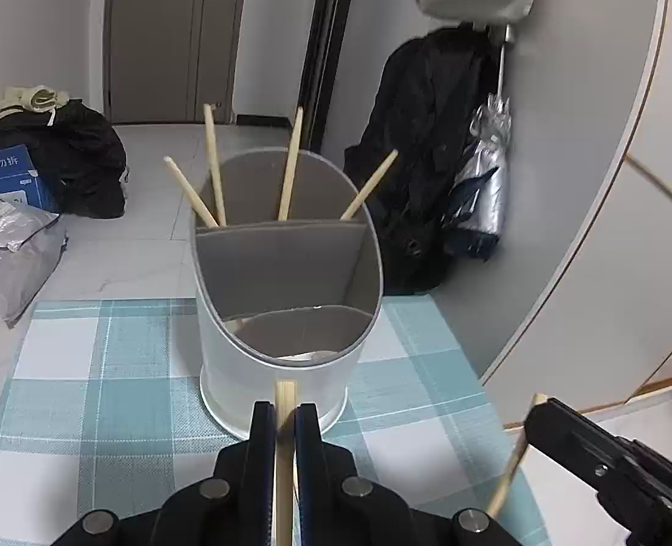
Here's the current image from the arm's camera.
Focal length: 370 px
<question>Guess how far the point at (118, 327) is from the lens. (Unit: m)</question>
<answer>0.304</answer>
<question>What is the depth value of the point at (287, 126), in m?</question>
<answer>2.380</answer>
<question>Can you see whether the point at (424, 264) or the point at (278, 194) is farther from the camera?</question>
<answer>point at (424, 264)</answer>
